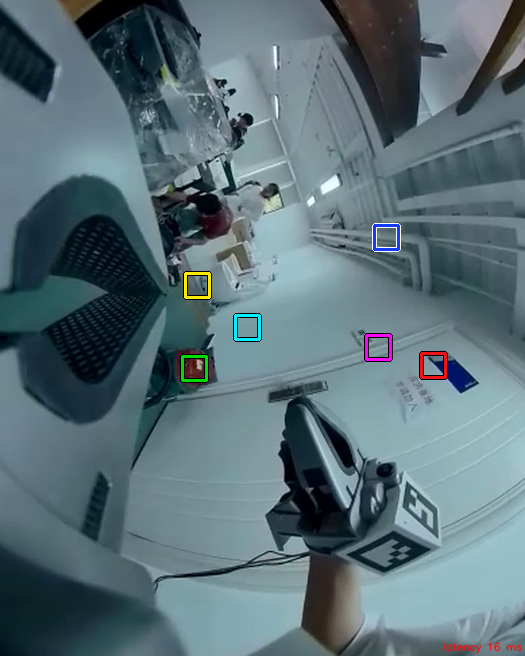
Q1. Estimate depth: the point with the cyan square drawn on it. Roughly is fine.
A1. About 2.3 metres

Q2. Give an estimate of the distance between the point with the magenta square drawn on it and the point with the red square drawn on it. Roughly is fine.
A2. About 0.4 metres

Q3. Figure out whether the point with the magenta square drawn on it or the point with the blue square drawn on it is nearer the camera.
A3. The point with the magenta square drawn on it

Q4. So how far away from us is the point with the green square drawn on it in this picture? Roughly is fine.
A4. About 1.3 metres

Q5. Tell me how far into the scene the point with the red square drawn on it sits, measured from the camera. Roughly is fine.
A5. About 0.9 metres

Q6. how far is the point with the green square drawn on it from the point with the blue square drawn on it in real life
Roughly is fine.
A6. About 2.2 metres

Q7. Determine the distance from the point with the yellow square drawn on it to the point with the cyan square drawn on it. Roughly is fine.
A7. About 1.2 metres

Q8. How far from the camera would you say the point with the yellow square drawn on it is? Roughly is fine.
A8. About 2.9 metres

